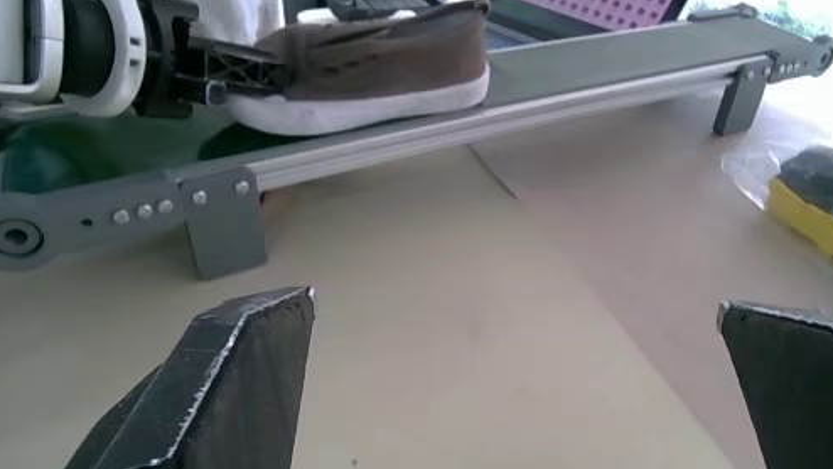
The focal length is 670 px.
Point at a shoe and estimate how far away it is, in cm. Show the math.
Pixel: (363, 73)
Edges: (353, 23), (369, 124)
Apparent span = √((369 - 353)² + (124 - 23)²) = 102 px
Actual span ≈ 5.5 cm
Distance from the camera = focal length · actual span / apparent span = 670 · 5.5 / 102 = 36.1 cm
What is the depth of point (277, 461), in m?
0.083
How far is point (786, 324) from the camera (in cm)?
8.3
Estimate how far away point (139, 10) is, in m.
0.312
